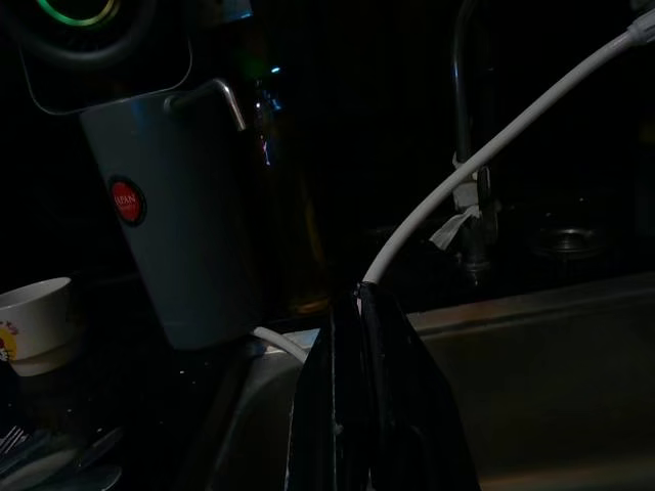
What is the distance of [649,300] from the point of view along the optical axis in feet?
1.310

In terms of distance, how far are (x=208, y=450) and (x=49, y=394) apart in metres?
0.195

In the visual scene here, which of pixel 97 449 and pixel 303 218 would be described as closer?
pixel 97 449

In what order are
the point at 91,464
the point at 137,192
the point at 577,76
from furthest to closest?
the point at 137,192 > the point at 577,76 > the point at 91,464

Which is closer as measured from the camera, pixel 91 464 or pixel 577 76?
pixel 91 464

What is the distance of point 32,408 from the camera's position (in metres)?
0.376

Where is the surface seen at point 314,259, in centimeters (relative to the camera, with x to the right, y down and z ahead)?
(-1.3, 2.3, 45.0)

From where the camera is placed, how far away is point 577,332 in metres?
0.408

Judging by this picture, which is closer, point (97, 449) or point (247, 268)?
point (97, 449)

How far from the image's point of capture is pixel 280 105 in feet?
1.362

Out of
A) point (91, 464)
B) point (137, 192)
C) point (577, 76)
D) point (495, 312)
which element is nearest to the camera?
point (91, 464)

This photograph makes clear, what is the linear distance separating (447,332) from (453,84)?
0.250 metres

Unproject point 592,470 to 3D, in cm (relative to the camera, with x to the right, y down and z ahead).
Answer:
(27.5, 24.2, 42.2)

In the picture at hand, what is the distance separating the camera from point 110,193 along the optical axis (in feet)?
1.260

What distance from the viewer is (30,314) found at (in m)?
0.415

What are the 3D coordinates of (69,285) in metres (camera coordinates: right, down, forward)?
(-0.284, 0.053, 0.450)

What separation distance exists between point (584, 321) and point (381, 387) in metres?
0.421

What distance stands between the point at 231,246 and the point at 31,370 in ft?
0.841

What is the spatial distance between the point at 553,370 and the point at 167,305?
1.301 ft

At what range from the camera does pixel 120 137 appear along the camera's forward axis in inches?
14.17

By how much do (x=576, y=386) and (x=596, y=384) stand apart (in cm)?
1.9

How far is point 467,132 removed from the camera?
424 millimetres

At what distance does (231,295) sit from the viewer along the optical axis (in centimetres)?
41.6
